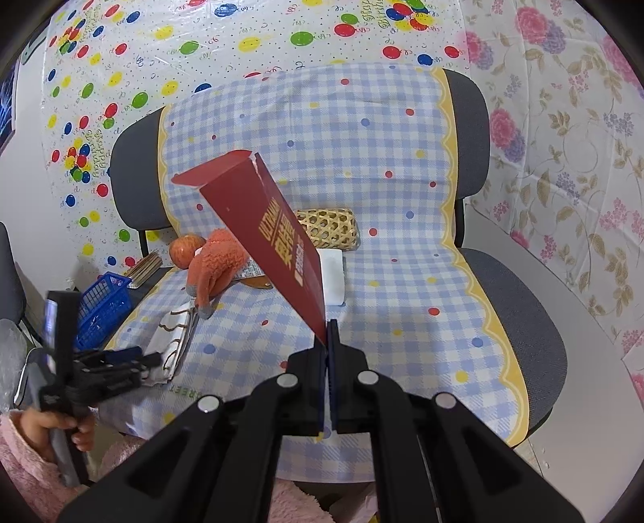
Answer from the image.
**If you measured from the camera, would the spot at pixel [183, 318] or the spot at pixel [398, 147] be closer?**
The spot at pixel [183, 318]

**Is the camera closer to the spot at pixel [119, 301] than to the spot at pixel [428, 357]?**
No

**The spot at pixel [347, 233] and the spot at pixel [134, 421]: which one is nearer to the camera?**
The spot at pixel [134, 421]

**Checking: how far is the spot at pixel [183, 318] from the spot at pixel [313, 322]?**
Approximately 269 millimetres

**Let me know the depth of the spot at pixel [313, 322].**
Approximately 107 millimetres

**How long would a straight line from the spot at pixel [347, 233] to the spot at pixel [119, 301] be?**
Approximately 420 millimetres

